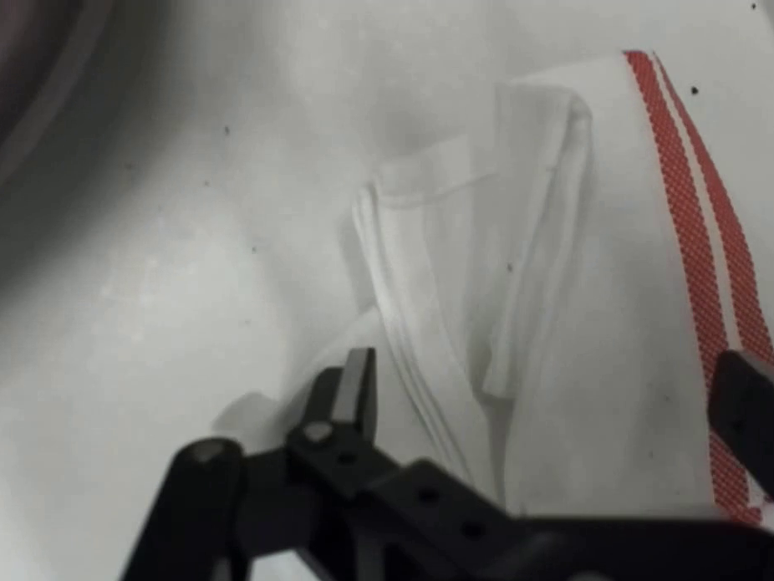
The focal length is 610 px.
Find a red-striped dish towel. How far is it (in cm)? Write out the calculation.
Pixel: (564, 268)
Endpoints: (487, 139), (677, 506)
Apparent span = √((677 - 487)² + (506 - 139)²) = 413 px
True span ≈ 12.5 cm
Depth = focal length · true span / apparent span = 610 · 12.5 / 413 = 18.5 cm
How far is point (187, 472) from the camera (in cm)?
10.0
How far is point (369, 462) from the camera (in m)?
0.10
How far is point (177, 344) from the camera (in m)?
0.19
